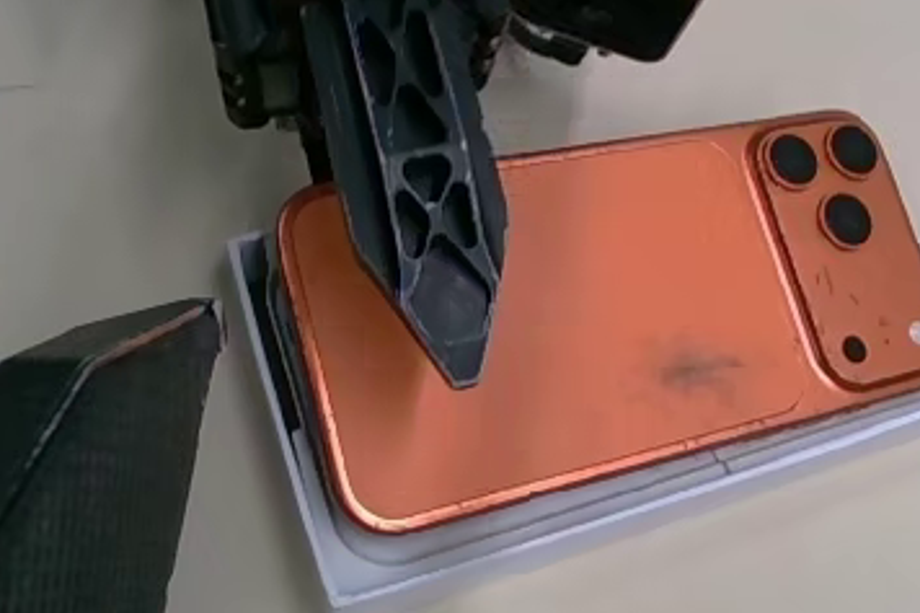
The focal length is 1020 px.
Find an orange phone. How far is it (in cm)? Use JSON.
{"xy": [717, 285], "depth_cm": 24.4}
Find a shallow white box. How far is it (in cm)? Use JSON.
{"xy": [370, 575], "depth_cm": 21.5}
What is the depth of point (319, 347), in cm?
20.9
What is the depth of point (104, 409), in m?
0.073
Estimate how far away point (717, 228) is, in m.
0.250
